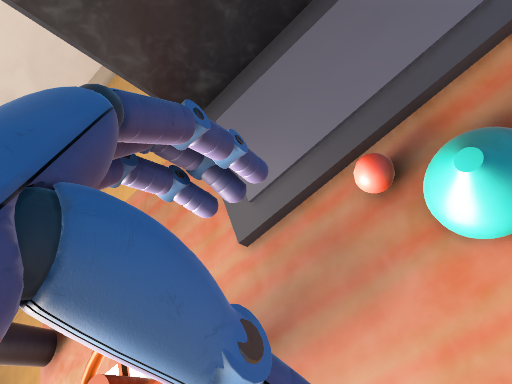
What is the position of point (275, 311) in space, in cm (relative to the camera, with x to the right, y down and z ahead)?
(2.3, 14.1, 51.2)

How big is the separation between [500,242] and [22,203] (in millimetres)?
403

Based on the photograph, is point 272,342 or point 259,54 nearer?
point 272,342

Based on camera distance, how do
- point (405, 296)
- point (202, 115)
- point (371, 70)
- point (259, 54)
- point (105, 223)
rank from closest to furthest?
point (105, 223) → point (202, 115) → point (405, 296) → point (371, 70) → point (259, 54)

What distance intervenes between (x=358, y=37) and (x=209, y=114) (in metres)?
0.273

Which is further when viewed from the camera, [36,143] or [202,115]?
[202,115]

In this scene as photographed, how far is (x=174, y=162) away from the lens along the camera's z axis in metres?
0.212

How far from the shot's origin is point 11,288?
7.3cm

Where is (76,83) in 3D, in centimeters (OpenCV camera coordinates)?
(-121.9, -73.7, 294.3)

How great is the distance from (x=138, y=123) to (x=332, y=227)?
0.389m

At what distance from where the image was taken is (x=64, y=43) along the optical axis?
2.732 metres

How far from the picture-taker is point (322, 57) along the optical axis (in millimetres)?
586

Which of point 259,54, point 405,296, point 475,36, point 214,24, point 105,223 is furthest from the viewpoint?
point 259,54

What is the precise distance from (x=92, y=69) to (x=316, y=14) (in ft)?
8.610

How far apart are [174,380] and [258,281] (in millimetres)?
453

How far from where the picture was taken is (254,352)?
107 mm

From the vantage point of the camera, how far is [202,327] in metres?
0.096

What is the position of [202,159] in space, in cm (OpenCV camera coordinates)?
(-2.7, -1.6, 21.6)

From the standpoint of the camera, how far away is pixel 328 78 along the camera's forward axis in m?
0.564

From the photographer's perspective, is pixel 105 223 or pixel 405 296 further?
pixel 405 296

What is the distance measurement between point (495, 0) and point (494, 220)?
9.65 inches

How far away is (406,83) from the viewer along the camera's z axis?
1.606 ft

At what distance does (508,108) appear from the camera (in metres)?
0.424
